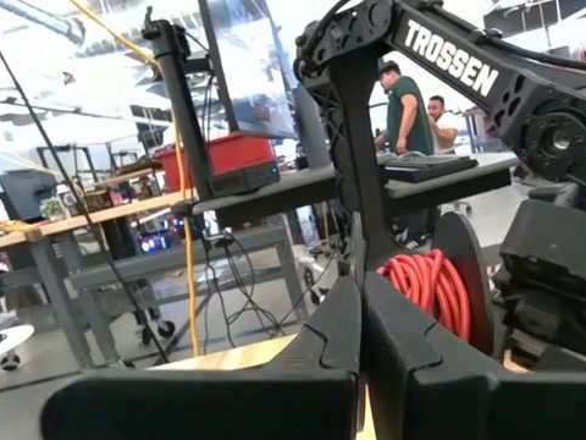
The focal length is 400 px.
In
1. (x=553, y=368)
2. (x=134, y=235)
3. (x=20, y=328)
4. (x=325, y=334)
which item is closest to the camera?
(x=325, y=334)

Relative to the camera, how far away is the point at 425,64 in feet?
1.034

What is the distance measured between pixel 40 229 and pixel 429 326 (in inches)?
97.90

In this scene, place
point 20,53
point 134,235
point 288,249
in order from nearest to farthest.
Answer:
1. point 288,249
2. point 134,235
3. point 20,53

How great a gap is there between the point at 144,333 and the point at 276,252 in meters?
1.333

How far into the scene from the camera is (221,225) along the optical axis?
2.856 feet

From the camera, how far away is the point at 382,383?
0.249 feet

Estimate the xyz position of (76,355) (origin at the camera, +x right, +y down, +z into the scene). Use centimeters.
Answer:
(-126.0, 78.8, 238.3)

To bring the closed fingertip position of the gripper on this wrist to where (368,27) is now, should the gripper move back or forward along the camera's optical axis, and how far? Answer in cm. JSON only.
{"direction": "forward", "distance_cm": 24.1}

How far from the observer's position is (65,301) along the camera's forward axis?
7.639 ft

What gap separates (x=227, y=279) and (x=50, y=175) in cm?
241.4

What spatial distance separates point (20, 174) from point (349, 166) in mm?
3950

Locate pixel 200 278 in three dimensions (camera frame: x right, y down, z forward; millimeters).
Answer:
(-539, 343, 2375)

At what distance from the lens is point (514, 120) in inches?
10.03

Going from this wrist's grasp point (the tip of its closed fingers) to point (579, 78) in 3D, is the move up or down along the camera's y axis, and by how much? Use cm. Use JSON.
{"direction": "up", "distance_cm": 11.4}

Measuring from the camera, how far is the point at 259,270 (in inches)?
85.99

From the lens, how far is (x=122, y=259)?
231.6 cm

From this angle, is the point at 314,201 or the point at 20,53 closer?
the point at 314,201

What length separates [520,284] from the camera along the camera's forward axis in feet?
0.725

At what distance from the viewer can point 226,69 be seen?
74.9 cm

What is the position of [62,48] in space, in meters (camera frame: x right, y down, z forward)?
(-2.394, -1.791, 4.305)

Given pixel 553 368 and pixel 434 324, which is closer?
pixel 434 324

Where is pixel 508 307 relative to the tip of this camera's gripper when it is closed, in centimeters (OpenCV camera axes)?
(11.0, 3.2, 11.7)

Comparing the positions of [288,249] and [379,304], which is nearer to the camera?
[379,304]

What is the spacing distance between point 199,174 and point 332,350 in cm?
87.3

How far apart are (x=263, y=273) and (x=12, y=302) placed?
214.0 cm

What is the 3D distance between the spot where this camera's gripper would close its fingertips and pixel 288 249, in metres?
1.981
